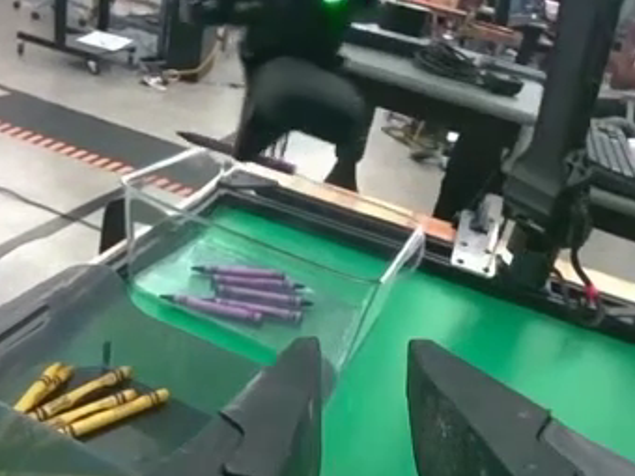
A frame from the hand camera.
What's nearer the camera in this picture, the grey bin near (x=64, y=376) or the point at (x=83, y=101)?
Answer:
The grey bin near (x=64, y=376)
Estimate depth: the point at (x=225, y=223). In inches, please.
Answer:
27.4 in
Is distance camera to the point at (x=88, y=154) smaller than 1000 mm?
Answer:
No
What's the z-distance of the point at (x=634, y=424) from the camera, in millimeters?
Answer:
527 mm
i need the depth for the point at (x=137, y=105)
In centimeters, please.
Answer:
376.7 cm
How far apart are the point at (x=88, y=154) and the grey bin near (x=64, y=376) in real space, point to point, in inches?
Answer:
108.8 in
